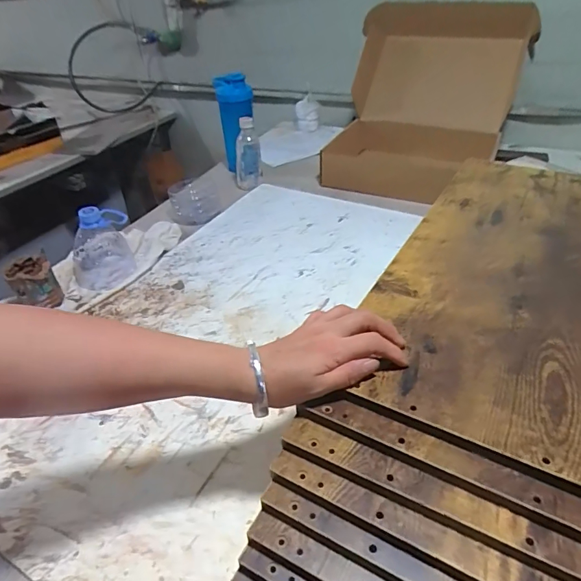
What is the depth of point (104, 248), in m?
0.71
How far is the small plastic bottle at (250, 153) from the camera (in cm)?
101.7
